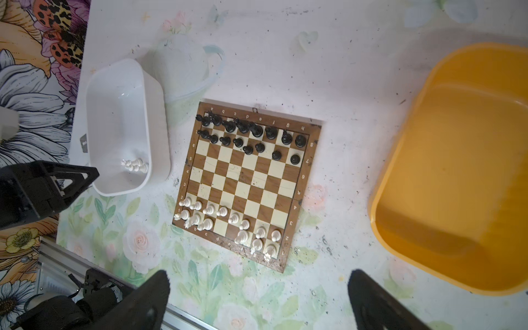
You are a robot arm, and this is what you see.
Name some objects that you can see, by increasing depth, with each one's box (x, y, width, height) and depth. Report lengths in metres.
- black chess piece: [295, 134, 12, 14]; 0.290 m
- black chess piece: [281, 130, 11, 15]; 0.302 m
- black chess piece: [265, 127, 13, 13]; 0.307 m
- white chess piece: [271, 230, 10, 12]; 0.308 m
- white chess piece: [255, 227, 11, 12]; 0.313 m
- white chess piece: [251, 239, 12, 16]; 0.316 m
- black chess piece: [249, 123, 14, 15]; 0.316 m
- white chess piece: [234, 230, 15, 14]; 0.321 m
- wooden chess board: [173, 102, 148, 171]; 0.324 m
- black chess piece: [222, 120, 14, 13]; 0.331 m
- white plastic container: [86, 59, 84, 137]; 0.440 m

